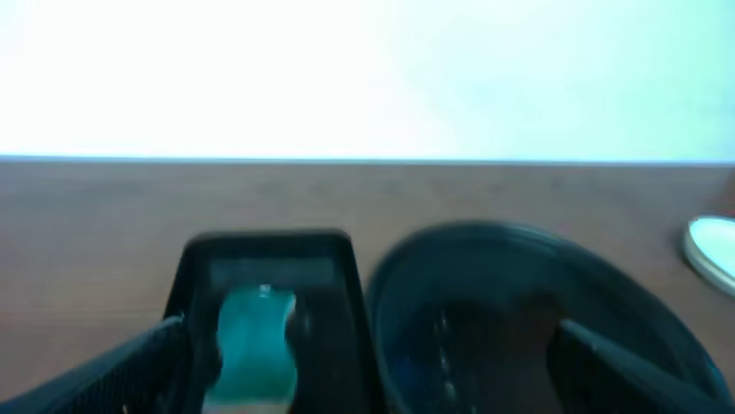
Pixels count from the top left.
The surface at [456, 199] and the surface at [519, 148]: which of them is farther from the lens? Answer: the surface at [519, 148]
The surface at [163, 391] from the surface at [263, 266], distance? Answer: 37.4 cm
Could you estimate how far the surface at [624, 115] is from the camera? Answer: 74.6 cm
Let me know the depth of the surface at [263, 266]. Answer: 44.8 cm
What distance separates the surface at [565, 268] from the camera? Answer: 49.8 cm
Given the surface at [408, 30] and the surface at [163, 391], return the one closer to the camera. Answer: the surface at [163, 391]
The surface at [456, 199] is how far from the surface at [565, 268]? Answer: 19.6 cm
